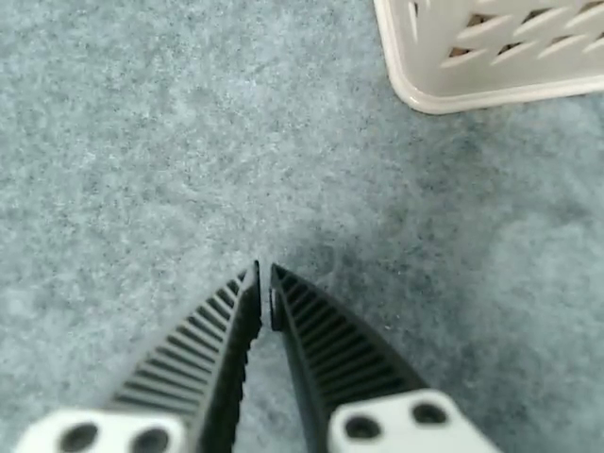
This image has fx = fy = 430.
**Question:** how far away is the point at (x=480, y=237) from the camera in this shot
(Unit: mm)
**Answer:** About 157 millimetres.

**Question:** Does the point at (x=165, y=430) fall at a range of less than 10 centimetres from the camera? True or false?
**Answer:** True.

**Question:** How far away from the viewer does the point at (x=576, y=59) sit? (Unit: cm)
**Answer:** About 15.1 centimetres.

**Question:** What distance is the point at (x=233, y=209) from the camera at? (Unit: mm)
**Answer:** About 161 millimetres.

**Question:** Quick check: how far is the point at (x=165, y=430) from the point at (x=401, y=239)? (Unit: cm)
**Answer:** About 11.0 centimetres.

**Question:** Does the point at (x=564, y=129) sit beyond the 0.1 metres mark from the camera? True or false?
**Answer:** True.

